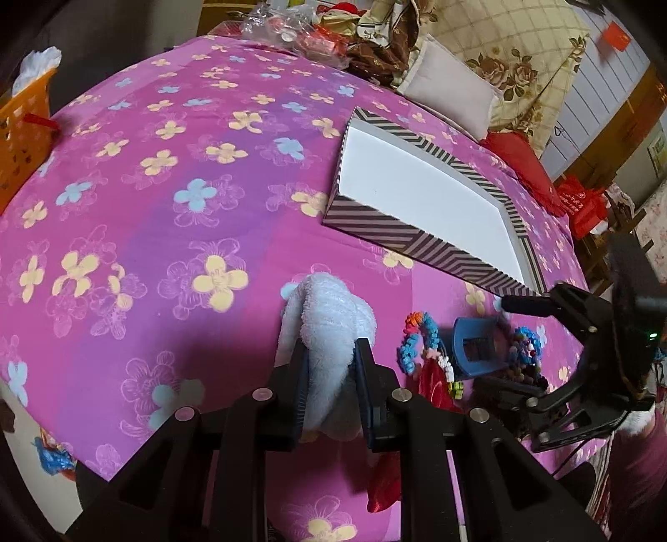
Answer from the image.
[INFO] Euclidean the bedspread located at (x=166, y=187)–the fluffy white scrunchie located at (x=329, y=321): 19.3 centimetres
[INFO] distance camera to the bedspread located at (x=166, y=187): 18.4 centimetres
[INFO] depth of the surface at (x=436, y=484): 4.1 centimetres
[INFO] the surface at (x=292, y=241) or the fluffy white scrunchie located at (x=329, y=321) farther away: the surface at (x=292, y=241)
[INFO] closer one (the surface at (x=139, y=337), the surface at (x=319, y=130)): the surface at (x=139, y=337)
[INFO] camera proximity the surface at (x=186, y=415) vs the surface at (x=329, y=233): the surface at (x=186, y=415)
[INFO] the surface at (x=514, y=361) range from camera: 21.7 centimetres
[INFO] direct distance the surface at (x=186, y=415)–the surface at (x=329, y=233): 18.5 centimetres
